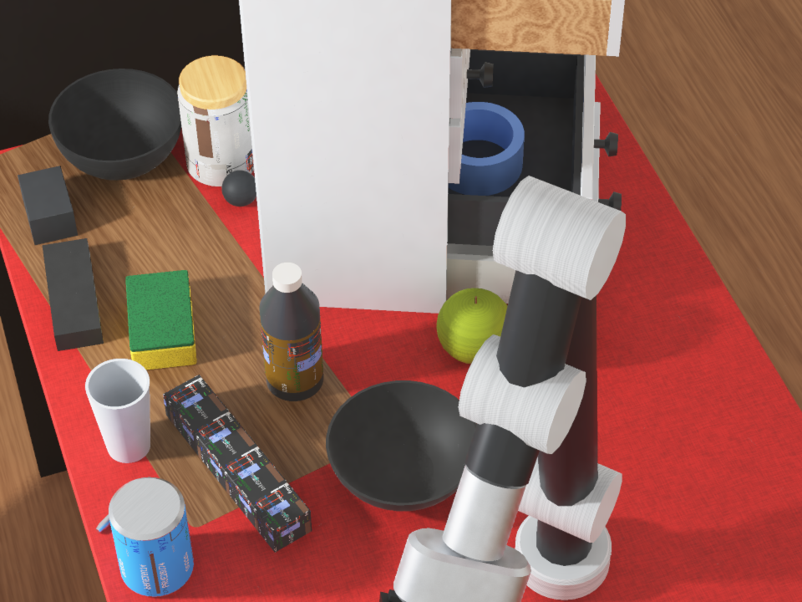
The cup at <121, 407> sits 2.01 m from the camera.
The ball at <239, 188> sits 2.30 m from the camera.
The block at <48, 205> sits 2.28 m from the camera.
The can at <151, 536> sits 1.90 m from the camera.
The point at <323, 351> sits 2.19 m from the camera.
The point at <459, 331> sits 2.12 m from the camera.
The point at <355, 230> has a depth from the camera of 2.13 m.
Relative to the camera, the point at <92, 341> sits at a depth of 2.19 m.
